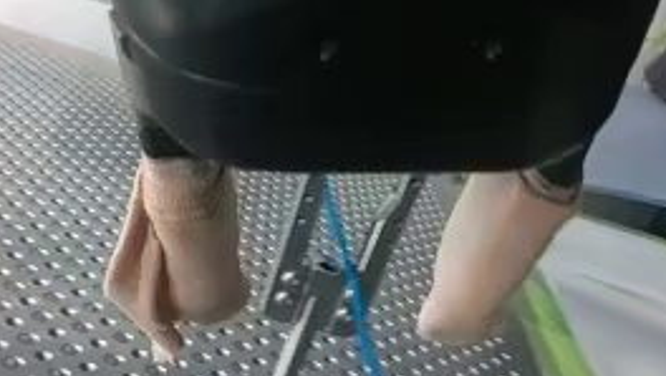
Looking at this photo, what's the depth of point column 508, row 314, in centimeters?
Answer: 55.3 centimeters
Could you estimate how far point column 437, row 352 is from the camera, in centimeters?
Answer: 46.3 centimeters
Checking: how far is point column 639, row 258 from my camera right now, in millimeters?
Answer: 820 millimeters
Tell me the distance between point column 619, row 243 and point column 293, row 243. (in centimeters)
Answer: 70.1 centimeters
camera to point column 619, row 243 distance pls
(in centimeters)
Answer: 84.0 centimeters
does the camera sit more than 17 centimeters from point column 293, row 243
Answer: yes
